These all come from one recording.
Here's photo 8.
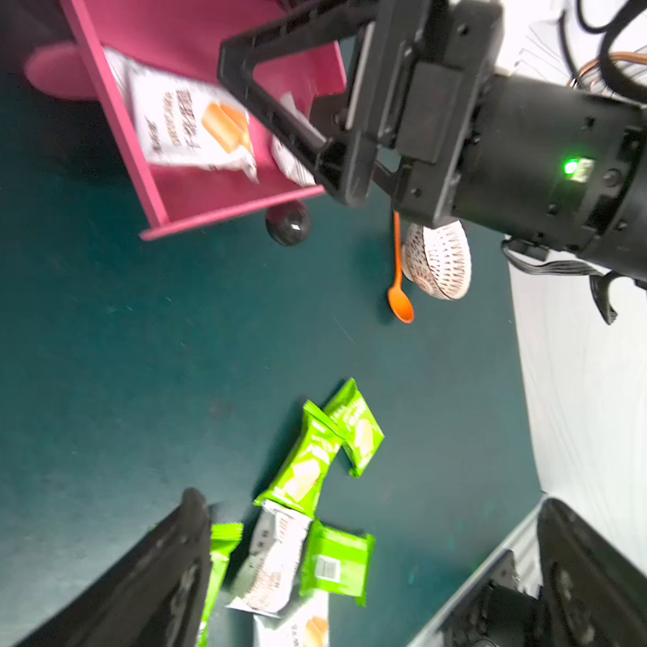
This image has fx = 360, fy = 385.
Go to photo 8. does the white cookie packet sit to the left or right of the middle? left
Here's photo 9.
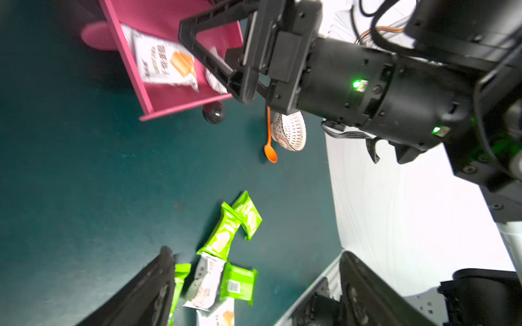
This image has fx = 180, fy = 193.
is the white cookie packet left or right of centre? left
